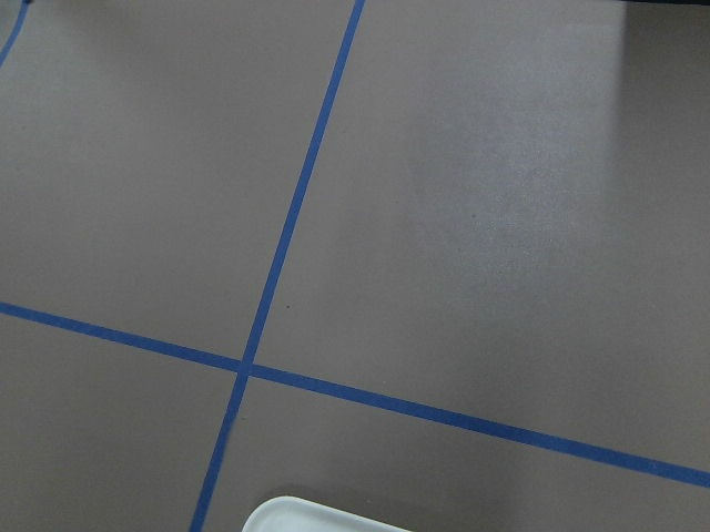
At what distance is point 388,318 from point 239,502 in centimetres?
18.0

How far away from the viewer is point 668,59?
17.54 inches

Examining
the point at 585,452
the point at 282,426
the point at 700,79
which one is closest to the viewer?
the point at 585,452

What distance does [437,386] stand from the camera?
0.39 m

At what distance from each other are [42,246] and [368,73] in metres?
0.35

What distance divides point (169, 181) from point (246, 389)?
215mm

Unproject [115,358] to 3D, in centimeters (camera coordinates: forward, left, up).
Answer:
(44.0, 20.6, -8.1)

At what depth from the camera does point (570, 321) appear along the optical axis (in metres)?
0.39

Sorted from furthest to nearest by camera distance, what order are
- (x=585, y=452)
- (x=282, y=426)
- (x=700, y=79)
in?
(x=700, y=79), (x=282, y=426), (x=585, y=452)

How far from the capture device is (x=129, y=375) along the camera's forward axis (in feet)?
1.42

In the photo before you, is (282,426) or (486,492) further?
(282,426)

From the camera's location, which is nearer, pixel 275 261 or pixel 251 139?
pixel 275 261

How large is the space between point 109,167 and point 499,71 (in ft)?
1.26

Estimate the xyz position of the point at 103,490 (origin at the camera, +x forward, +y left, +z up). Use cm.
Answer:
(40.6, 20.0, -18.0)

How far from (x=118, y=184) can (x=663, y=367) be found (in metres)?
0.49

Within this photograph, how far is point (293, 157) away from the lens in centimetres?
47.4

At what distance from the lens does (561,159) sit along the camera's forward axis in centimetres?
43.2

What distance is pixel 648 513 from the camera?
34.3 cm

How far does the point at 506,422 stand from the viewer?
1.229 feet

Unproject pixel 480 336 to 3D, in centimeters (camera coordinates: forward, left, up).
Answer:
(39.7, -9.7, -5.6)

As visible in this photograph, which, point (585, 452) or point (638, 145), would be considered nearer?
point (585, 452)

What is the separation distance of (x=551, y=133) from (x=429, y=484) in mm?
304

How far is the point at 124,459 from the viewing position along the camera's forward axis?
1.349ft
